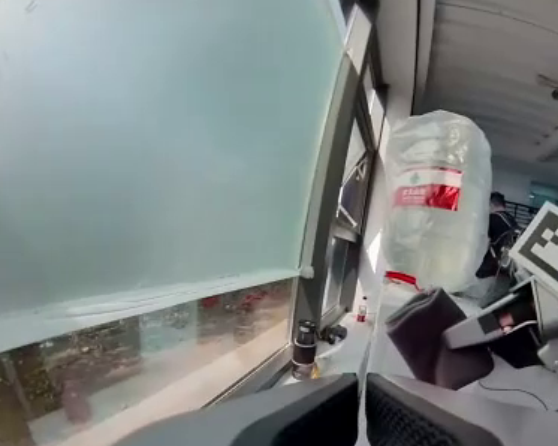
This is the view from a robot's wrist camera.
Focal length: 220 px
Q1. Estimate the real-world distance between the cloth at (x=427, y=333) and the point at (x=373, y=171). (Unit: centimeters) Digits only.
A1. 191.5

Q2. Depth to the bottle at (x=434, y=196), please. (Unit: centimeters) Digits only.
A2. 43.1

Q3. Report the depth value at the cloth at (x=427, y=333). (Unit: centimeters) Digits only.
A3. 18.9

